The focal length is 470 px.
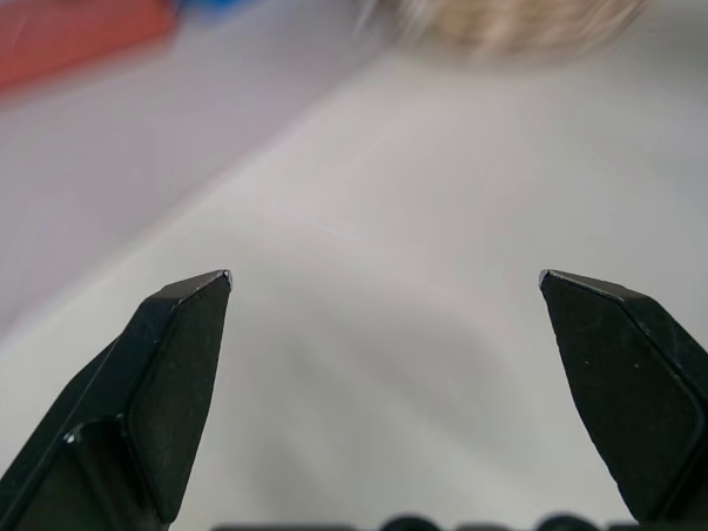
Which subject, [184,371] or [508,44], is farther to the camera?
[508,44]

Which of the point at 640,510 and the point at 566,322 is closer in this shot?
the point at 640,510

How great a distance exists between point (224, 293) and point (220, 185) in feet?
0.679

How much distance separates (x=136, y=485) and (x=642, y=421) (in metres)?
0.075

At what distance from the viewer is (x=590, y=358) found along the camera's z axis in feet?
0.279

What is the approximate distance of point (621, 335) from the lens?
0.248 feet

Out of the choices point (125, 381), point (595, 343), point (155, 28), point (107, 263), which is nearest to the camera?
point (125, 381)

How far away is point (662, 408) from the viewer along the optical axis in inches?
2.61

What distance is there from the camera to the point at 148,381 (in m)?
0.063

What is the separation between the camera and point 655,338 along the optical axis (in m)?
0.069

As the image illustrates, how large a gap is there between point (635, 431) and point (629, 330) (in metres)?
0.016

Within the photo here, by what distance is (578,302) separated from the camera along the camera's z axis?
0.293 ft

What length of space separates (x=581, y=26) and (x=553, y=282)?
10.75 inches

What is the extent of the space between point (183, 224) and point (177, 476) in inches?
8.83

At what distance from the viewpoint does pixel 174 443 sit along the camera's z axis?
0.070 m

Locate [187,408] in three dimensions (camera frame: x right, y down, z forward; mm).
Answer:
(-27, 23, 74)

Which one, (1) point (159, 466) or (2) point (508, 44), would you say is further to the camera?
(2) point (508, 44)

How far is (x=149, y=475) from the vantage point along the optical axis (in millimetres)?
63

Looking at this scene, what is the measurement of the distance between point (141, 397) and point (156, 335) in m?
0.010

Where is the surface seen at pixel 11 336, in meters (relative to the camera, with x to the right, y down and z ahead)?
(-0.187, 0.039, 0.248)

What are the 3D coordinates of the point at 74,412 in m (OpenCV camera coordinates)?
(-0.036, 0.019, 0.058)

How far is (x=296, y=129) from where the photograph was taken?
0.313 meters

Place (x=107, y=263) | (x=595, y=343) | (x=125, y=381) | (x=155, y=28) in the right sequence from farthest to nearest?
(x=155, y=28), (x=107, y=263), (x=595, y=343), (x=125, y=381)
